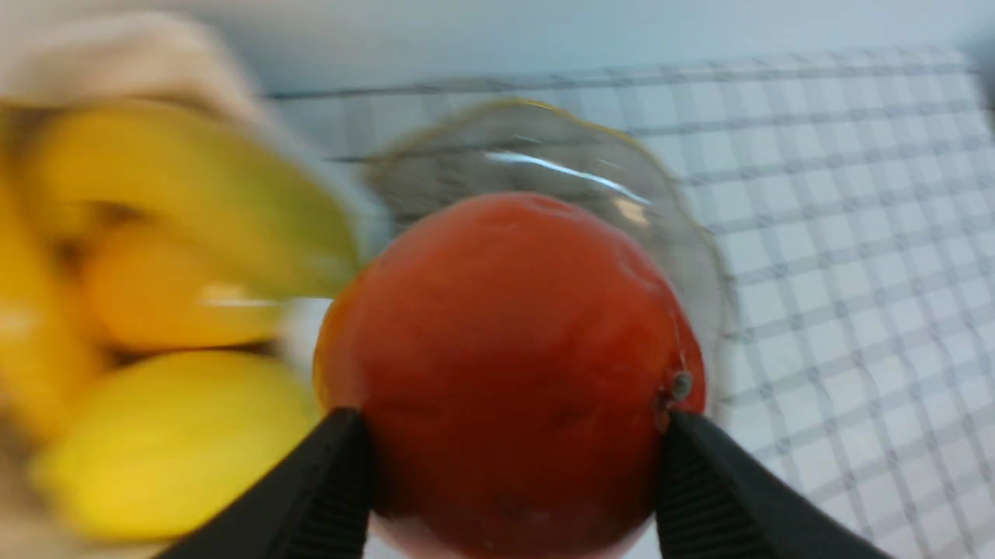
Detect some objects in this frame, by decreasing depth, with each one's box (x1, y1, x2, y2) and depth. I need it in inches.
1. clear glass bowl: [366, 99, 736, 419]; 16.3 in
2. yellow banana: [0, 150, 106, 443]; 10.1 in
3. yellow banana: [28, 100, 358, 297]; 9.7 in
4. yellow lemon: [81, 219, 283, 352]; 9.5 in
5. yellow lemon: [32, 351, 318, 540]; 9.1 in
6. orange fruit: [314, 193, 705, 558]; 4.1 in

